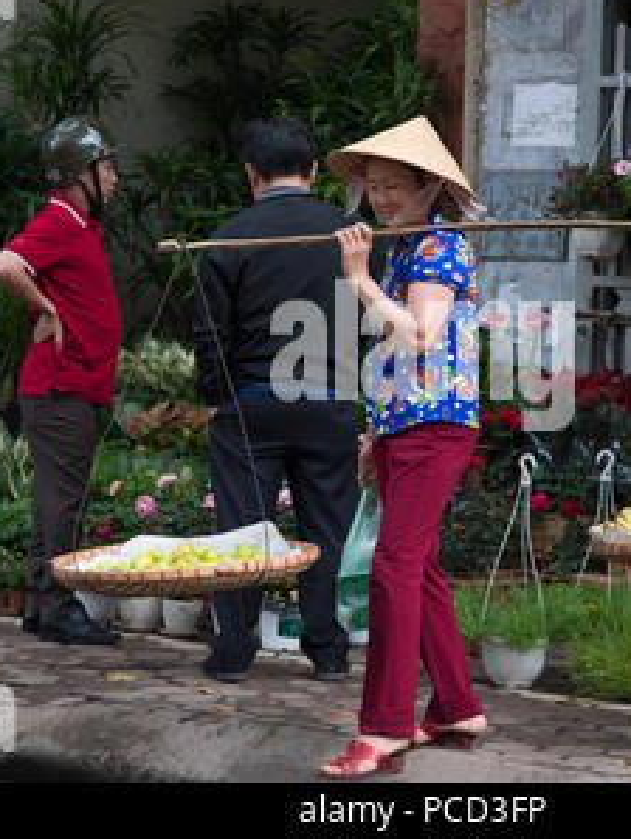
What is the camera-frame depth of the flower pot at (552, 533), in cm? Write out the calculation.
Edges: (550, 513), (550, 552)
Actual span across the view: about 18.0 cm
Span in pixels = 552 - 513 = 39 px
Focal length: about 1900 px
Distance from the camera = focal length * actual span / span in pixels = 1900 * 18.0 / 39 = 876.9 cm
